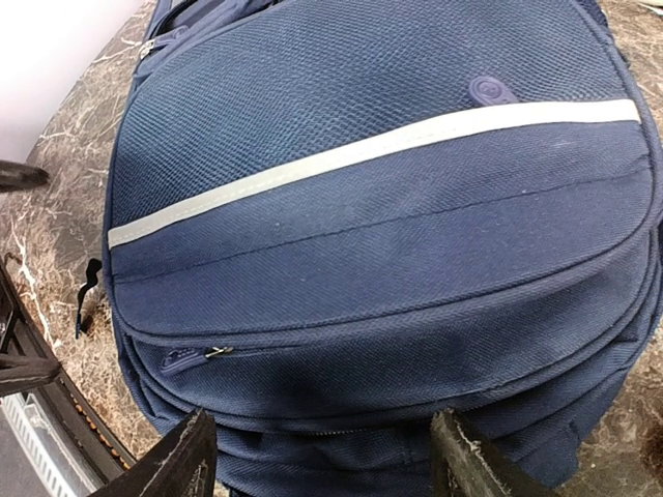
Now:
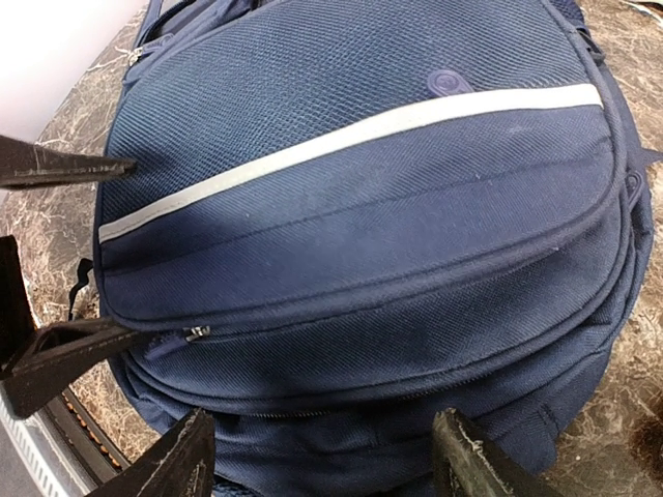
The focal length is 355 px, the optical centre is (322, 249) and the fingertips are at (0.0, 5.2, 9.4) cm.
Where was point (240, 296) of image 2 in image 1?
[272, 314]
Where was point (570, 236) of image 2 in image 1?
[614, 258]
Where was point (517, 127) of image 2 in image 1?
[562, 141]
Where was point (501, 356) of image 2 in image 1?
[537, 375]
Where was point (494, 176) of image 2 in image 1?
[540, 192]
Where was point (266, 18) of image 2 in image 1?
[292, 12]
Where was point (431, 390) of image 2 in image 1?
[467, 409]
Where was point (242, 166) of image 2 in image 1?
[271, 170]
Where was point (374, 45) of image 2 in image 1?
[411, 46]
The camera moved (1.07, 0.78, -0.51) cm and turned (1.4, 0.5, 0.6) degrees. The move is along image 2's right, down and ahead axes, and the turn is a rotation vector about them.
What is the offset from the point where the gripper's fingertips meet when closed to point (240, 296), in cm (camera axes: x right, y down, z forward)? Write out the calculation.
Same point in image 1: (272, 314)
Lens distortion: small
Without the rotation = (272, 314) rotated by (-1.4, -0.5, -0.6) degrees = (269, 324)
Shift in x = 269 - 240 = 29 px
Pixels from centre = 269 - 322 = -53 px
Depth = (focal length × move right - pixels from centre × move ahead) / shift = (355 × 1.07 - (-53) × (-0.51)) / 29 = (379.85 - 27.03) / 29 = 352.82 / 29 = 12.2 cm
Right of the camera = (x - centre x) × depth / focal length = (240 - 322) × 12.2 / 355 = -2.8 cm
Down from the camera = (y - centre y) × depth / focal length = (296 - 249) × 12.2 / 355 = 1.6 cm
From the fingertips = (right, down, depth) - fingertips = (-2.8, 1.6, 12.2) - (0.0, 5.2, 9.4) = (-2.8, -3.6, 2.8) cm
Would the fingertips close on that exact spot? no
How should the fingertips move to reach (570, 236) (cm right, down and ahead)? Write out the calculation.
Same point in image 1: (614, 258)
Lens distortion: too large to triangulate
Depth by eye ≈ 9.1 cm
Right of the camera ≈ 7.6 cm
Down from the camera ≈ -0.4 cm
From the fingertips = (right, down, depth) - fingertips = (7.6, -0.4, 9.1) - (0.0, 5.2, 9.4) = (7.6, -5.6, -0.3) cm
Would the fingertips close on that exact spot? no
